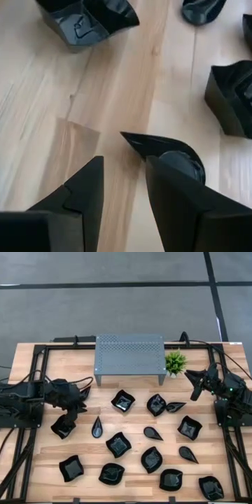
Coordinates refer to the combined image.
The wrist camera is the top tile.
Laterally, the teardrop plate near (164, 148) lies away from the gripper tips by 4.0 cm to the right.
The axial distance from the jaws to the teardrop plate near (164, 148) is 8.2 cm.
